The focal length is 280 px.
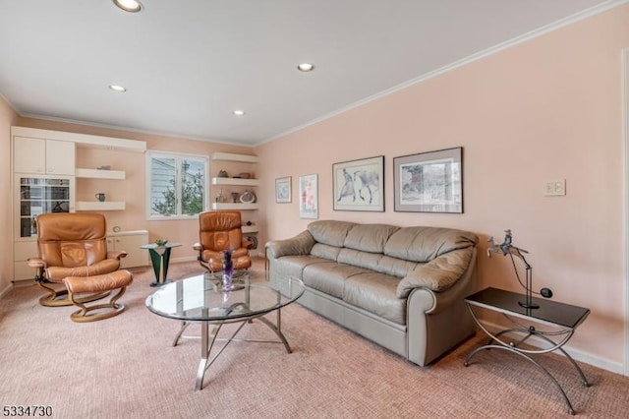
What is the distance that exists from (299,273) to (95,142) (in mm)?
3943

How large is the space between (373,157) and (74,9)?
3.05 m

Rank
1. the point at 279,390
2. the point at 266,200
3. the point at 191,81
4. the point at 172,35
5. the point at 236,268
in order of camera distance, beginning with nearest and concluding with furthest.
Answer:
the point at 279,390 → the point at 172,35 → the point at 191,81 → the point at 236,268 → the point at 266,200

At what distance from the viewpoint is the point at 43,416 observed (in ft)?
5.25

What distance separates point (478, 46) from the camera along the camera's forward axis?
2488mm

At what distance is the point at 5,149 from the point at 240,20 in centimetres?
382

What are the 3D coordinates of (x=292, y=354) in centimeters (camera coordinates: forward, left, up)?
(224, 18, -115)

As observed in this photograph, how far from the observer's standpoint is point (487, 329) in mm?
2596

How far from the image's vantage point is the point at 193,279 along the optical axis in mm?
2926

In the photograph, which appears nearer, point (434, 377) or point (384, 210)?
point (434, 377)

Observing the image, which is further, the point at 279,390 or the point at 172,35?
the point at 172,35

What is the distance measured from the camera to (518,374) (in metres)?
1.98

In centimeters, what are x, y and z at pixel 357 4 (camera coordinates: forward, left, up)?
(195, -30, 142)

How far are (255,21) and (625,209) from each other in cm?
293

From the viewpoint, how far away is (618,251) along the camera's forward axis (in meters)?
1.95

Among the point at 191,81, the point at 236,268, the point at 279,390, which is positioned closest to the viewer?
the point at 279,390

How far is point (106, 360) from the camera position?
2.17 m

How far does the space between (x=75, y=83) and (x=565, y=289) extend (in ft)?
17.0

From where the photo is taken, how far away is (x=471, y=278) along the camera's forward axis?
242 centimetres

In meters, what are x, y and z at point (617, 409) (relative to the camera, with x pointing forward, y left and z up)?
(1.62, -1.75, -1.15)

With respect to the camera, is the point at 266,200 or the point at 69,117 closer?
the point at 69,117

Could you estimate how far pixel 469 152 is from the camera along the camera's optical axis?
8.89 feet

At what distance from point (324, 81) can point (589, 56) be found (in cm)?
222
